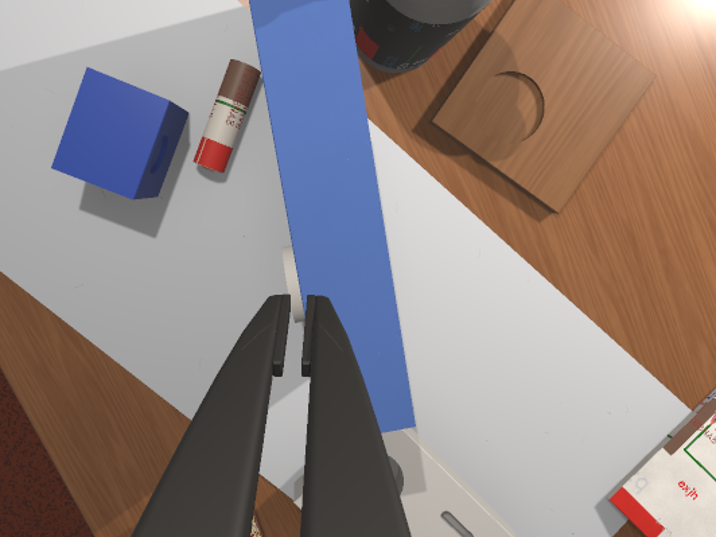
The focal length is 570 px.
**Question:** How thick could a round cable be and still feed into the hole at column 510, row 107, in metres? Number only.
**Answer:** 0.048

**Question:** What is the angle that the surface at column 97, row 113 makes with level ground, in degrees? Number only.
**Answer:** 0

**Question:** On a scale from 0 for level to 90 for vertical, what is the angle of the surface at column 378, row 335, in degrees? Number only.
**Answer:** 0

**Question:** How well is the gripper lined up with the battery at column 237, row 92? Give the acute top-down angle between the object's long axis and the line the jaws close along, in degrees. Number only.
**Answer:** 70

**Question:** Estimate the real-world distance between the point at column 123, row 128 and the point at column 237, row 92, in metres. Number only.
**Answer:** 0.075

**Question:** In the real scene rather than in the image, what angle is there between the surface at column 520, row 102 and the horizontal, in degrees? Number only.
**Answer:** 0

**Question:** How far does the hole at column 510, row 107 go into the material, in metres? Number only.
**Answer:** 0.004

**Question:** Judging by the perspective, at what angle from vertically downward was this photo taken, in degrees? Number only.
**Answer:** 10

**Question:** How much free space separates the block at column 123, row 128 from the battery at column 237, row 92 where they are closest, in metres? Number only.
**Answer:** 0.015

